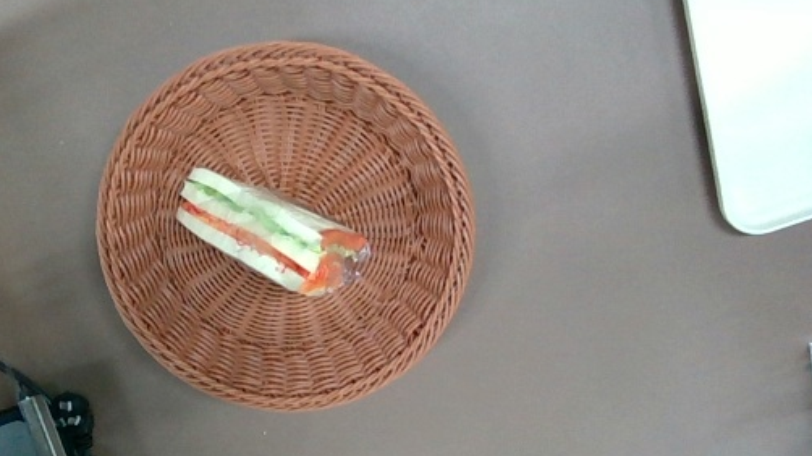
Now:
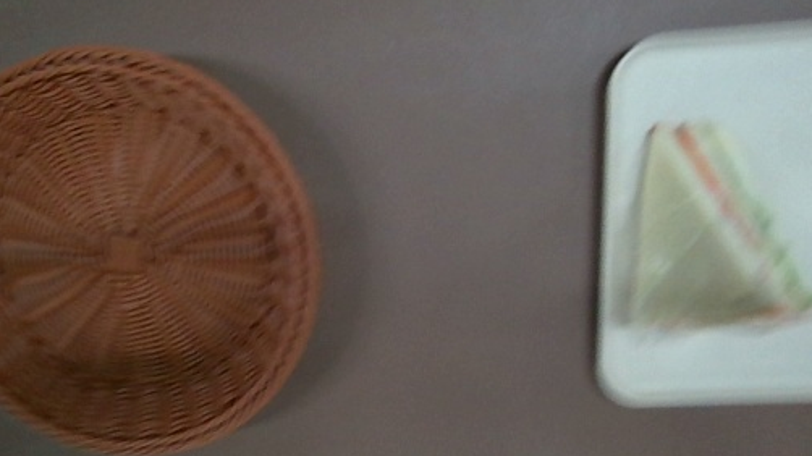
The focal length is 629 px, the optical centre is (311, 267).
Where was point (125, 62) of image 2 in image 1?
[258, 56]
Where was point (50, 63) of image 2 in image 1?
[193, 76]
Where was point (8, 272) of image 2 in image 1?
[179, 277]
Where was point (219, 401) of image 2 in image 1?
[404, 334]
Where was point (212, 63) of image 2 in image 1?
[317, 39]
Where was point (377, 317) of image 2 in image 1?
[515, 224]
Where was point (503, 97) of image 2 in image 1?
out of view
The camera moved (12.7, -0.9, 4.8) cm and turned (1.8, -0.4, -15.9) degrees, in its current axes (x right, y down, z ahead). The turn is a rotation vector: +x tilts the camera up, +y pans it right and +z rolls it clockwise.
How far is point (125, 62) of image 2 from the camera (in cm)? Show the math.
Same point in image 1: (258, 56)
Lens distortion: small
Corrected for the turn = (258, 56) rotated by (-1.8, 0.4, 15.9) degrees = (319, 72)
Parallax in x = 319 - 125 = 194 px
Pixels from centre = 319 - 311 = 8 px
Depth = (focal length * move right - pixels from centre * move ahead) / parallax = (629 * 12.7 - 8 * 4.8) / 194 = (7988.3 - 38.4) / 194 = 7949.9 / 194 = 41.0 cm
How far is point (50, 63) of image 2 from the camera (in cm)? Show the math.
Same point in image 1: (193, 76)
Lens distortion: small
Corrected for the turn = (193, 76) rotated by (-1.8, 0.4, 15.9) degrees = (252, 73)
Parallax in x = 252 - 50 = 202 px
Pixels from centre = 252 - 311 = -59 px
Depth = (focal length * move right - pixels from centre * move ahead) / parallax = (629 * 12.7 - (-59) * 4.8) / 202 = (7988.3 - (-283.2)) / 202 = 8271.5 / 202 = 40.9 cm
